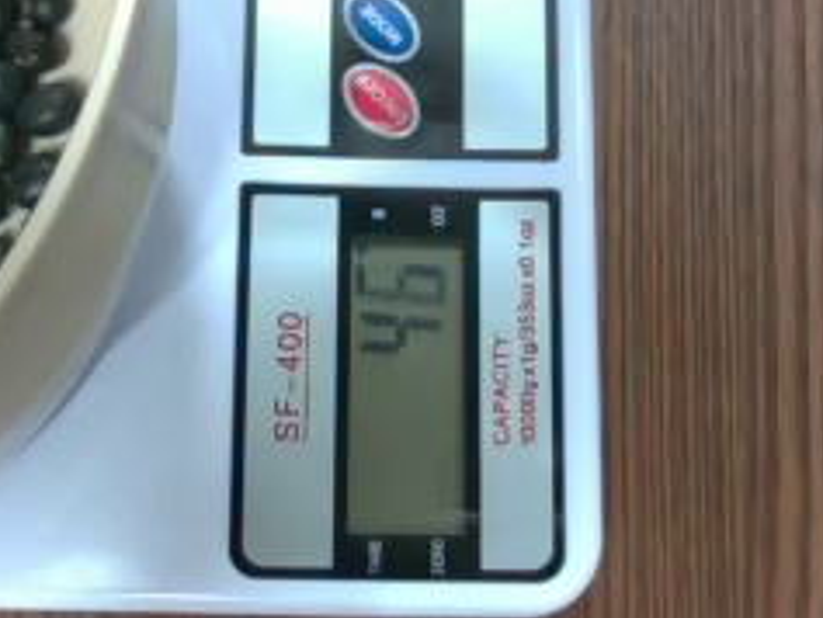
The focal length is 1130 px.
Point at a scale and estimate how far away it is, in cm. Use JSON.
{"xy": [314, 453], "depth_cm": 19.1}
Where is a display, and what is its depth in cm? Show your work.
Position in the image: (408, 282)
Endpoints: (408, 241), (408, 532)
Apparent size = 532 - 241 = 291 px
Physical size ≈ 5.0 cm
Depth = focal length * physical size / apparent size = 1130 * 5.0 / 291 = 19.4 cm
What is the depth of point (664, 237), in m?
0.212
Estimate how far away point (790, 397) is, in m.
0.206
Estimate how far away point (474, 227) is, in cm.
19.7
